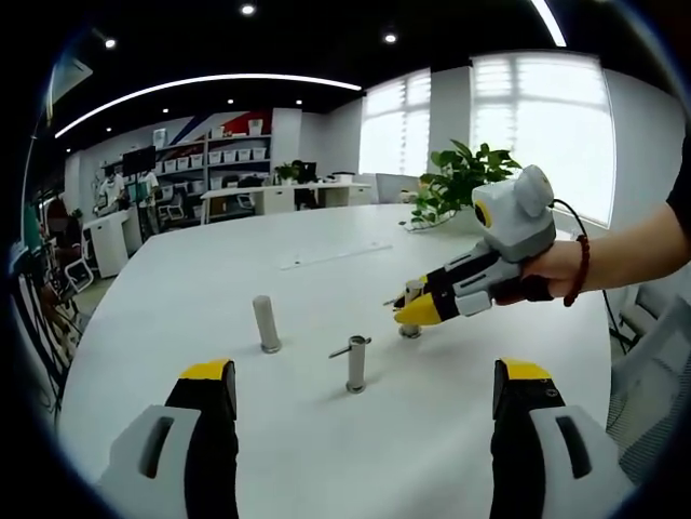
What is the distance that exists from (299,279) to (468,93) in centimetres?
301.7

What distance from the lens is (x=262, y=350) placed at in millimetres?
231

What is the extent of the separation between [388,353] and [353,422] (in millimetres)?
97

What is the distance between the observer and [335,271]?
438 millimetres

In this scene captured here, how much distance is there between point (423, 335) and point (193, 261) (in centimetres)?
52.0

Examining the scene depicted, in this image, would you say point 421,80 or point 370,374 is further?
point 421,80

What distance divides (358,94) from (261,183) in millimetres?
2775

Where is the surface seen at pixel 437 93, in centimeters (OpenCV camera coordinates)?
(107.1, -231.0, 236.6)

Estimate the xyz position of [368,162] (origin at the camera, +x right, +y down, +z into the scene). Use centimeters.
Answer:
(17.6, -189.3, 405.7)

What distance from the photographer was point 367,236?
679mm

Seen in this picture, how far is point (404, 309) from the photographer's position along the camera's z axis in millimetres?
222

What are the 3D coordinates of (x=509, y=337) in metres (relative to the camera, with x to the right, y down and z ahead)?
(0.209, 0.105, 0.258)

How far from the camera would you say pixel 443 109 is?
94.17 inches

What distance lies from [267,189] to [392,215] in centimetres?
221.0

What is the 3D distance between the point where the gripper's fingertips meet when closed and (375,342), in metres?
0.150

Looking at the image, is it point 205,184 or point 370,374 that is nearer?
point 370,374

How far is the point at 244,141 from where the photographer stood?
4121mm

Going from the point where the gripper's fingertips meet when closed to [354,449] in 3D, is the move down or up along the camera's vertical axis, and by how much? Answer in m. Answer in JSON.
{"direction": "down", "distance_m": 0.087}

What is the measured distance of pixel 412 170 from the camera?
320.7 centimetres

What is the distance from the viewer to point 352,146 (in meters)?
4.376

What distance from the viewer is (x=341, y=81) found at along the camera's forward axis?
3.197 meters

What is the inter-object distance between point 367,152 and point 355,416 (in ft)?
14.628

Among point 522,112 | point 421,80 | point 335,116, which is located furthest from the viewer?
point 335,116

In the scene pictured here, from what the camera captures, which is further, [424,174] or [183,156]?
[183,156]

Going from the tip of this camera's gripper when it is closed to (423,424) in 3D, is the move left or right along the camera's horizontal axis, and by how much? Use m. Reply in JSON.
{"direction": "right", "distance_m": 0.052}

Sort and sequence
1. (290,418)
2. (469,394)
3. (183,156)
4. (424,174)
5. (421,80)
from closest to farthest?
1. (290,418)
2. (469,394)
3. (424,174)
4. (421,80)
5. (183,156)

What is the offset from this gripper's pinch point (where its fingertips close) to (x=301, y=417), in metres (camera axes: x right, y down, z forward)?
(-0.053, 0.075, 0.044)
